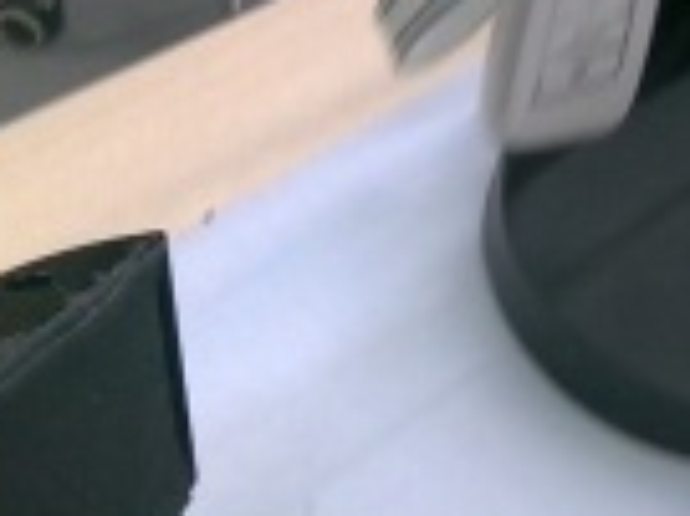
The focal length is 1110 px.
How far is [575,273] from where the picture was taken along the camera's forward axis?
322 millimetres

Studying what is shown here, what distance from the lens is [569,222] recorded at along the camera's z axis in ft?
1.10

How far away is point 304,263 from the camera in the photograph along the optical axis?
1.083 ft

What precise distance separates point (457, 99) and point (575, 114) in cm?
6.7

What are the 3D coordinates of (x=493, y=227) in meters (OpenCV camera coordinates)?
(0.043, -0.009, 0.315)

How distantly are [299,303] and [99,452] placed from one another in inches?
9.31

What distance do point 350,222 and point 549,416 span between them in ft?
0.28

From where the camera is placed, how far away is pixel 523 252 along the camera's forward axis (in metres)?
0.33

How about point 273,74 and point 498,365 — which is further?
point 273,74

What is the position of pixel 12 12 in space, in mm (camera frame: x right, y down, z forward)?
(-339, -261, 1272)

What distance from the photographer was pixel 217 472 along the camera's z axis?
0.954 feet

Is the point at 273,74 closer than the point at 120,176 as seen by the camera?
No

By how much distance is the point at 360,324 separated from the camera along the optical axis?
317 millimetres

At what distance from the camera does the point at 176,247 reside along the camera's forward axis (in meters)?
0.33

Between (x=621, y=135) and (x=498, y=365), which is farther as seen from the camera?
(x=621, y=135)

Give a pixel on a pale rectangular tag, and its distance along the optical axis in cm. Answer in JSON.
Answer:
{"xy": [564, 28], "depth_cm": 28.9}

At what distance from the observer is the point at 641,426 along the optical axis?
0.931 feet
